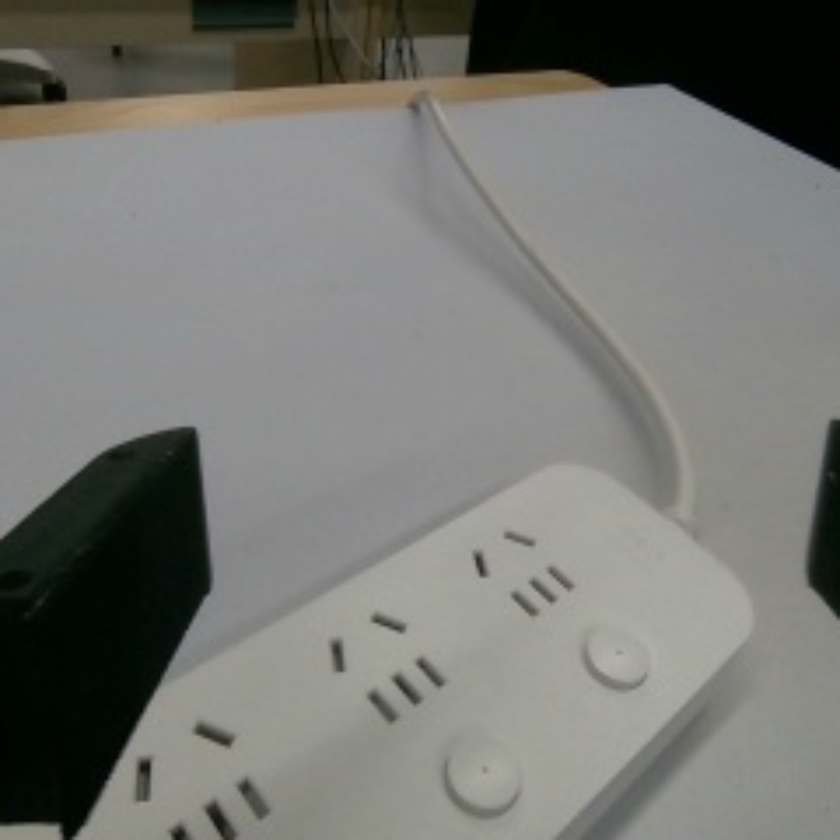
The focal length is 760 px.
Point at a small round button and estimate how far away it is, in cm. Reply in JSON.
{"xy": [617, 659], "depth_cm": 16.4}
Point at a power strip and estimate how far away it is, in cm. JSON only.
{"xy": [453, 705], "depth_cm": 15.2}
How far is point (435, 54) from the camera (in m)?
1.663
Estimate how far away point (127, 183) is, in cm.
35.8
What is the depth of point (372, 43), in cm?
156.3
